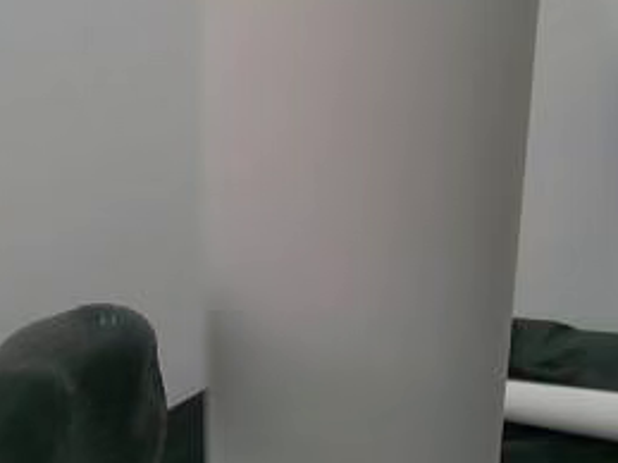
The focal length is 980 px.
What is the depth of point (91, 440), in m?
0.08
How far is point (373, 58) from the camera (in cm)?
8.9
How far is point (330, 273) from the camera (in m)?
0.09
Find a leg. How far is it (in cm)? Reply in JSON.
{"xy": [368, 297], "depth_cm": 9.4}
